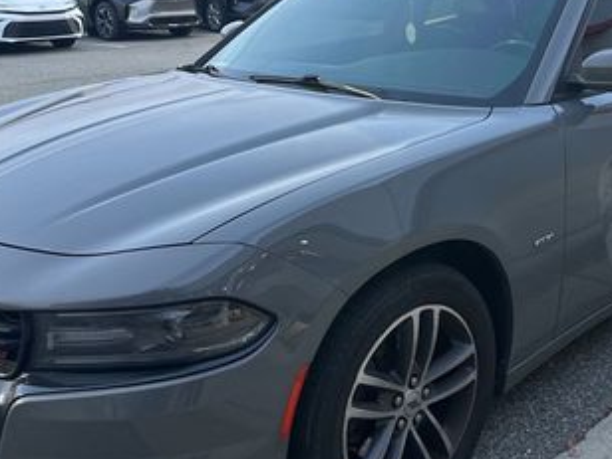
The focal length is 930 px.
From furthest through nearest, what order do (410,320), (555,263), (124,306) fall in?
(555,263) → (410,320) → (124,306)

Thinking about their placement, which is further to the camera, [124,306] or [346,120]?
[346,120]

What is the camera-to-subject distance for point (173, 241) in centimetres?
216

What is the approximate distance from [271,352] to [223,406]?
16cm

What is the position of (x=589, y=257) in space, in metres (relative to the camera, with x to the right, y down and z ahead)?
(0.95, 0.09, 3.06)

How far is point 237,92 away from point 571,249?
127cm

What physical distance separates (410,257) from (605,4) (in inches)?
55.7

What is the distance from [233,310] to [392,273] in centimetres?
50

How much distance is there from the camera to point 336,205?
228 cm

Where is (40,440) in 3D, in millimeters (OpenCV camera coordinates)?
(-579, 464, 2123)

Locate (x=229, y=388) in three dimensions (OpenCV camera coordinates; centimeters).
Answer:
(-17, 35, 210)

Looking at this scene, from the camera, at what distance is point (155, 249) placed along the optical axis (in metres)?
2.15

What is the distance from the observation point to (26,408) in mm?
2114

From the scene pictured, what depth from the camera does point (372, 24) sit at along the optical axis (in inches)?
138

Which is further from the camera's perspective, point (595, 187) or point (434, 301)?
point (595, 187)

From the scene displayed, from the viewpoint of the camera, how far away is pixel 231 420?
6.98ft

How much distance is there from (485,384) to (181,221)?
3.60 feet

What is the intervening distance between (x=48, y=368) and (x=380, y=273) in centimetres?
82

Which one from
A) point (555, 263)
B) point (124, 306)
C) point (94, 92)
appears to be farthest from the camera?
point (94, 92)

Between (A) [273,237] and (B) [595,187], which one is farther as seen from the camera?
(B) [595,187]

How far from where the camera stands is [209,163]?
2.56 m

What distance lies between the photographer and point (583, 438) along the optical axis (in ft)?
10.0

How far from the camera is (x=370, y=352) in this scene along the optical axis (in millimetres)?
2362
